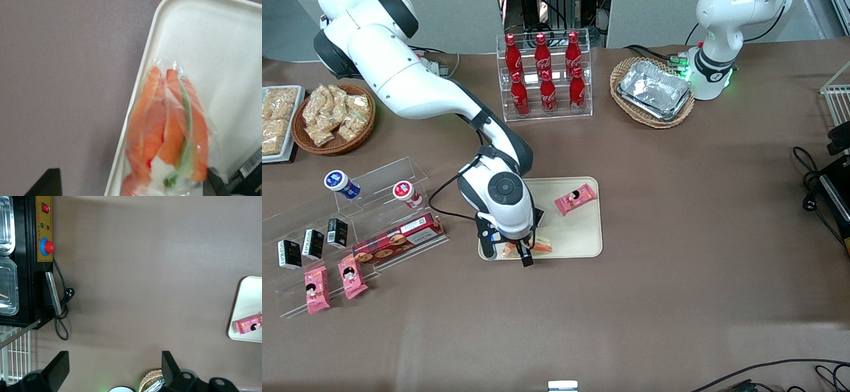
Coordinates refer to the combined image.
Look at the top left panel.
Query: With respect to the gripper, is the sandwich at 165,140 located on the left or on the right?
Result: right
